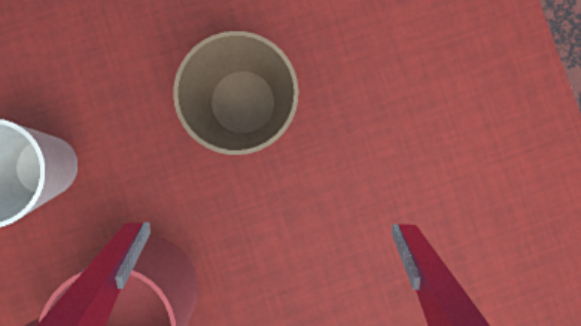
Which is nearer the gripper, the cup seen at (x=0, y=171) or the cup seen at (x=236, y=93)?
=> Go with the cup seen at (x=236, y=93).
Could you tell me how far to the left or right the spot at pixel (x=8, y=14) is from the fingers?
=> 23.0 centimetres to the left or so.
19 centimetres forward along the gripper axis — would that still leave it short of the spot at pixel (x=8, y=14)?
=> yes
